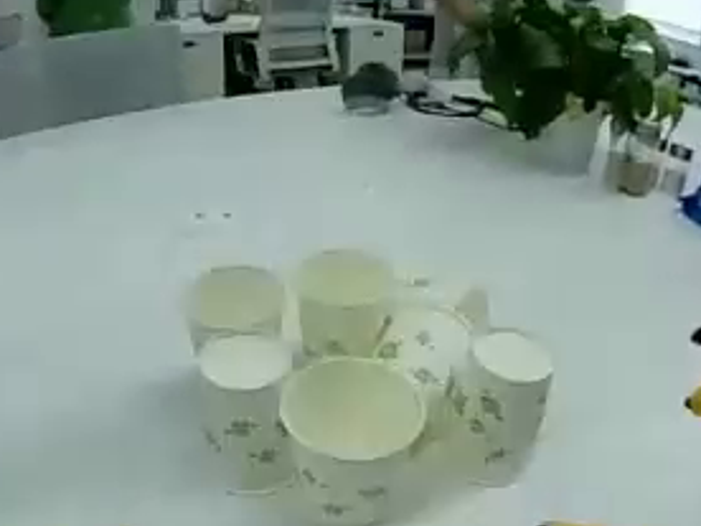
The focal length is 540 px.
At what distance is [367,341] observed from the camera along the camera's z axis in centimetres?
36.8

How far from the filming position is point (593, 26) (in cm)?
73.3

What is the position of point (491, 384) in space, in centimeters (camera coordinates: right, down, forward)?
(8.1, 6.9, 29.5)

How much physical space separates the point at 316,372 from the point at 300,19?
3096 mm

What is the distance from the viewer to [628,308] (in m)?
0.502

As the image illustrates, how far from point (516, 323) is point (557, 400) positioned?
10.0cm

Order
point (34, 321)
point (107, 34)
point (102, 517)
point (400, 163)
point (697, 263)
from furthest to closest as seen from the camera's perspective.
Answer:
1. point (107, 34)
2. point (400, 163)
3. point (697, 263)
4. point (34, 321)
5. point (102, 517)

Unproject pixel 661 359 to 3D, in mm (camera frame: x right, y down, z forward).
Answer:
(290, 87, 433)

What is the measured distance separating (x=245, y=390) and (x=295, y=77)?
3117 mm

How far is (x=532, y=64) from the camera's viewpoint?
747 mm

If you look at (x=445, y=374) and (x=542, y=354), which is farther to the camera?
(x=445, y=374)

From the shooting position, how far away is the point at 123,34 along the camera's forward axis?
1040 mm

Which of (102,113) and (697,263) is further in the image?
(102,113)

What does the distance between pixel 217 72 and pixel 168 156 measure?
227.3cm

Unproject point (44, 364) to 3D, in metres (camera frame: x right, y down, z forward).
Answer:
(-0.253, 0.082, 0.388)

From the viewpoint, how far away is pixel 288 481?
31.7 cm

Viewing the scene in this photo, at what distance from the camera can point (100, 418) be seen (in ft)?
1.141

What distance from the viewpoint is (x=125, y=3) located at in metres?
2.152

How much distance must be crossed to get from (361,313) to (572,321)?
0.799 ft

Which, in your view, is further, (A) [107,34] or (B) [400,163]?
(A) [107,34]

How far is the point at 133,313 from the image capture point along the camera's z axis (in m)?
0.456

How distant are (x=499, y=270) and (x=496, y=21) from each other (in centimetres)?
47.0

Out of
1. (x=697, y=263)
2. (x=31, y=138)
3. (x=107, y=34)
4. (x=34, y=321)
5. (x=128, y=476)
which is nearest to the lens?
(x=128, y=476)
